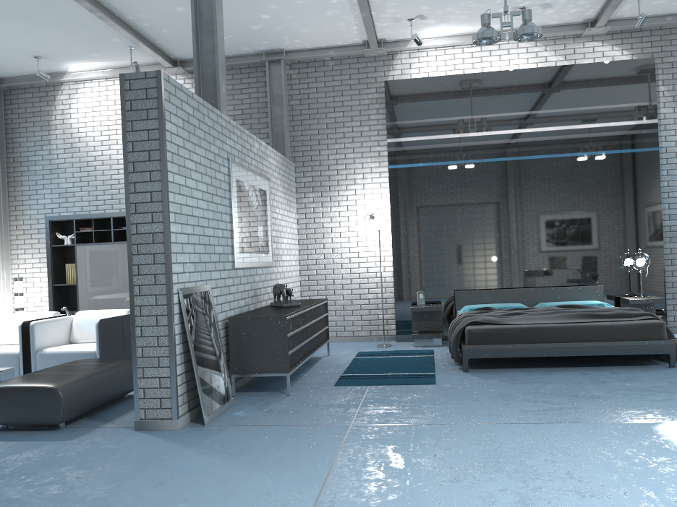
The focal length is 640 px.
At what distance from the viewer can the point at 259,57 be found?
8.76 meters

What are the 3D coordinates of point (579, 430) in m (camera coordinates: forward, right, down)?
(3.98, 1.50, 1.10)

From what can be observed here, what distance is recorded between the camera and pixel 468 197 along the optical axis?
842 centimetres

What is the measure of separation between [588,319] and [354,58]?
472 cm

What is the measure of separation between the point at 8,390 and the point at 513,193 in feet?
20.5

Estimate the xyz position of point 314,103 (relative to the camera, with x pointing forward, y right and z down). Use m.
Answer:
(8.87, -0.33, -2.07)

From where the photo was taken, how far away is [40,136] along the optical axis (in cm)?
943

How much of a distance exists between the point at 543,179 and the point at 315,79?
334cm

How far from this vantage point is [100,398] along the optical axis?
5.01m

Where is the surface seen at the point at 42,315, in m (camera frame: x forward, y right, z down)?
(7.04, -3.27, 0.69)

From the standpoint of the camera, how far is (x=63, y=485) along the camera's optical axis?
11.0ft

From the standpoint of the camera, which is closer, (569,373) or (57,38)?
(569,373)

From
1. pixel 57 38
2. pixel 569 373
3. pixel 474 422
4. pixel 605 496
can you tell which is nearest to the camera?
pixel 605 496

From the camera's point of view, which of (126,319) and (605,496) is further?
(126,319)

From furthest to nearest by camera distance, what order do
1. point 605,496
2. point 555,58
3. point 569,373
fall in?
point 555,58
point 569,373
point 605,496

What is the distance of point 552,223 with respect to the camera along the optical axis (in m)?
8.28

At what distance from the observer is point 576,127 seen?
8.25 metres

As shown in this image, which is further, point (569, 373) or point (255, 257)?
point (255, 257)

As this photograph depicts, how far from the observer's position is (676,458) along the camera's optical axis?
132 inches

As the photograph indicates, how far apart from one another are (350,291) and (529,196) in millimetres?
2674

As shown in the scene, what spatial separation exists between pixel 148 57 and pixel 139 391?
571 cm

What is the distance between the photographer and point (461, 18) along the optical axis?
25.7 ft

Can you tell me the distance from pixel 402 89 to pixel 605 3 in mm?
2584
